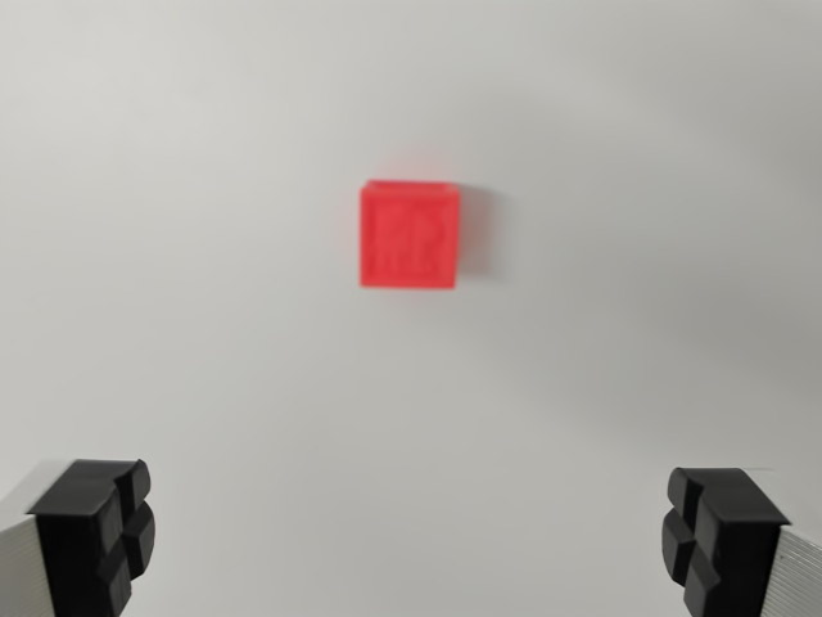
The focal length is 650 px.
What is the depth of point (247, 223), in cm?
40.3
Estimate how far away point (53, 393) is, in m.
0.433
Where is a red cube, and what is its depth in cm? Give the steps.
Pixel: (409, 219)
Edge pixels: (361, 234), (457, 234)
Size in pixels = 457 - 361 = 96 px
Real size ~ 5.3 cm
Distance = focal length * real size / size in pixels = 650 * 5.3 / 96 = 35.9 cm
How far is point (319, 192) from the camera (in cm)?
39.8
